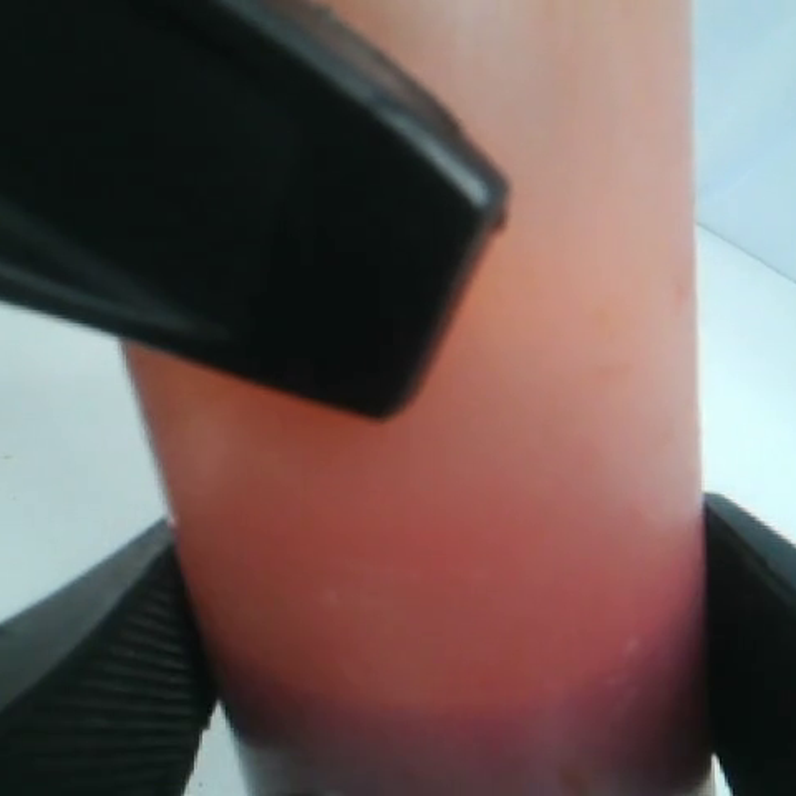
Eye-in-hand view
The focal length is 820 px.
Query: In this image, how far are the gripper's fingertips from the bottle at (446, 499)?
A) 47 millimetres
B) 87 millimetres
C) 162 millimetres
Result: A
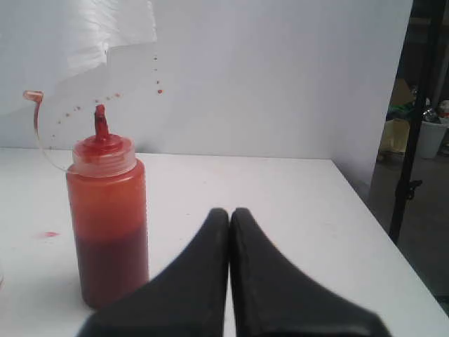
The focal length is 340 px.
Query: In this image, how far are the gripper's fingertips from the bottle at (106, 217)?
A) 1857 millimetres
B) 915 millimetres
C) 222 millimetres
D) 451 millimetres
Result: C
